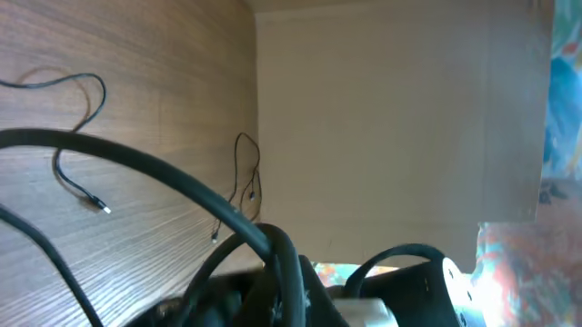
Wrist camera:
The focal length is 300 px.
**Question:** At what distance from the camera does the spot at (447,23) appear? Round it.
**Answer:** 0.79 metres

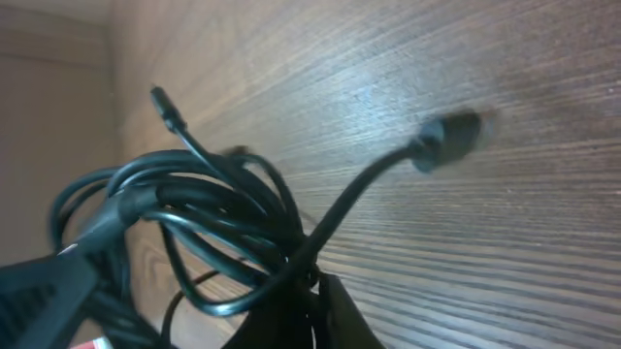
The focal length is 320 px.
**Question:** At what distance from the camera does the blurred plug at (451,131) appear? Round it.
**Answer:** 0.16 metres

